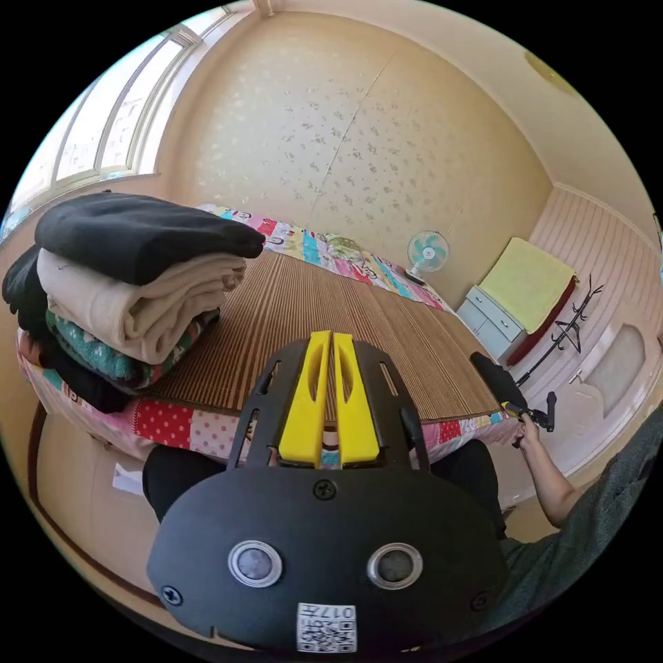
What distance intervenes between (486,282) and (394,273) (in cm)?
158.6

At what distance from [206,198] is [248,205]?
1.397 ft

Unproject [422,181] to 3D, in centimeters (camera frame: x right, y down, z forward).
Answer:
(83.4, -149.9, 138.8)

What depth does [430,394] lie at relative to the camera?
1.918 ft

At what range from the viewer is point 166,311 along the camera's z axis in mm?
198

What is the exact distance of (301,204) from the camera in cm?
147.8

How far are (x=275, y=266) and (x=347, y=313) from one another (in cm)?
39.8

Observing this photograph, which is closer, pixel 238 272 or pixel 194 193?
pixel 238 272

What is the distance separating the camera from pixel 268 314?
0.560 meters

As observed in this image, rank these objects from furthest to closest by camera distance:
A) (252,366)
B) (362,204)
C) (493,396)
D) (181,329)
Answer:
(362,204), (493,396), (252,366), (181,329)

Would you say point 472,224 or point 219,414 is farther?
point 472,224

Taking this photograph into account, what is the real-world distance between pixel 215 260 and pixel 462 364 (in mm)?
1028

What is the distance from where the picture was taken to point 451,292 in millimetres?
2224

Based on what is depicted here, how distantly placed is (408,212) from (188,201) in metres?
2.128

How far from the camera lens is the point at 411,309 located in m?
1.122

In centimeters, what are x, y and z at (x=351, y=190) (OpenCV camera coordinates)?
(15.0, -131.4, 144.6)

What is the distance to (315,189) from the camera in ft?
4.628

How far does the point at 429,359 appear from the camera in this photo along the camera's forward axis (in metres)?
0.746

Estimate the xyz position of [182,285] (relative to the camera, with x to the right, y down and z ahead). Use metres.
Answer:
(-0.211, -0.073, 0.216)

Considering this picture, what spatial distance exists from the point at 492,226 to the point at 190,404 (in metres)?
2.961

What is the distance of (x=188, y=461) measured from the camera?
22.6 cm

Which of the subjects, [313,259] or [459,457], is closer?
[459,457]

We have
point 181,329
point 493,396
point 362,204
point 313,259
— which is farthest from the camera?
point 362,204
